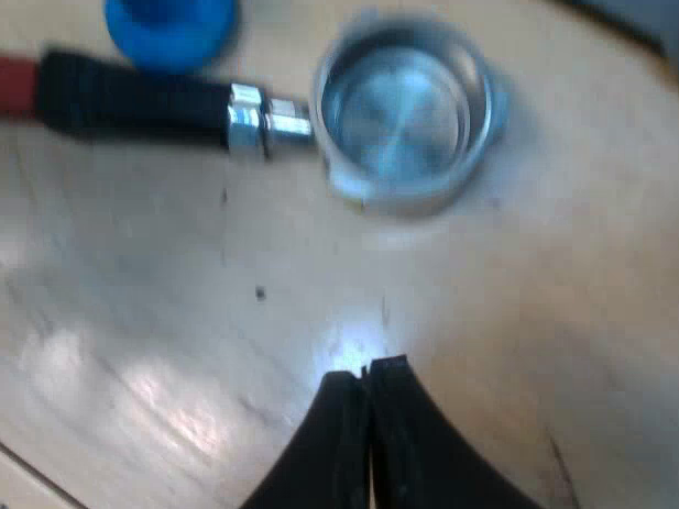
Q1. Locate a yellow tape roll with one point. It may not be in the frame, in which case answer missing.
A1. missing

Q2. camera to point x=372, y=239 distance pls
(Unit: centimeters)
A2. Point x=372, y=239 sits 24.9 cm from the camera.

